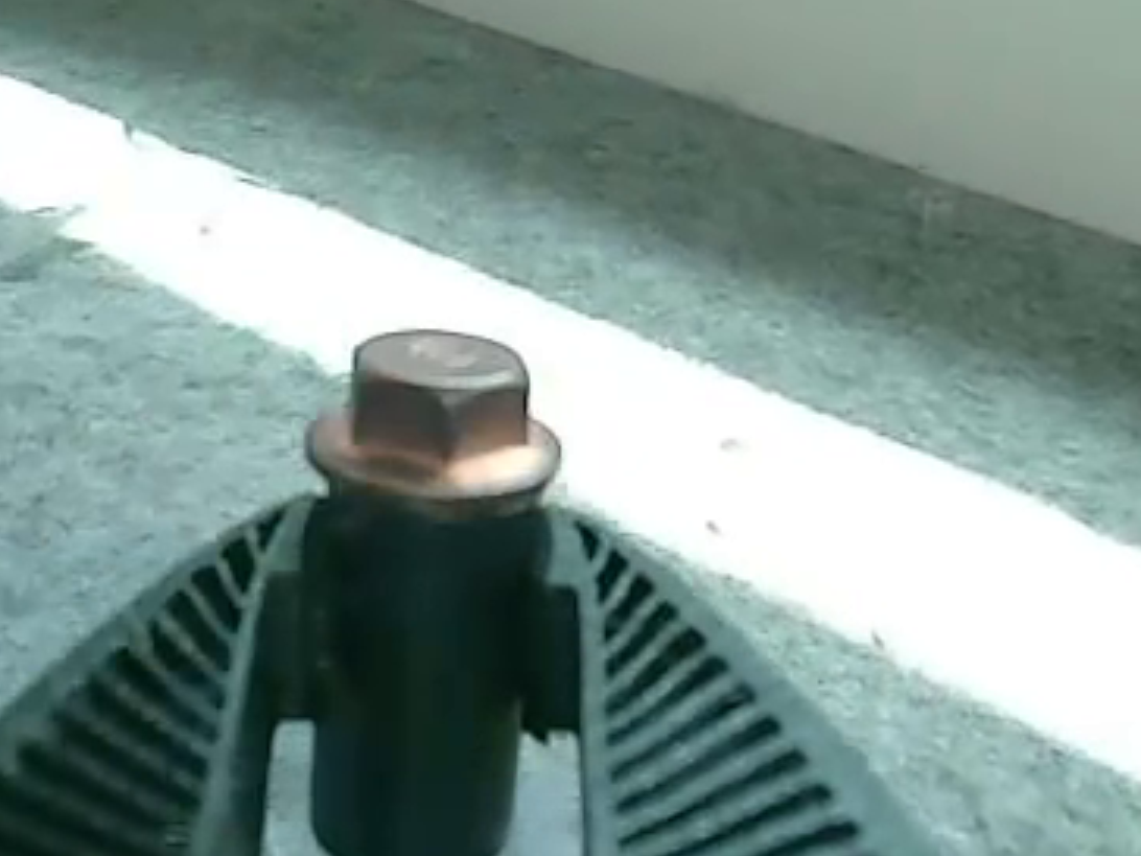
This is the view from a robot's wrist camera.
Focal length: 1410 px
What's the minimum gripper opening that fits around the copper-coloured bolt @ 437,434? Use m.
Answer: roughly 0.018 m
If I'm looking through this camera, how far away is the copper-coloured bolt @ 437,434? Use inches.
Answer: roughly 4.4 in
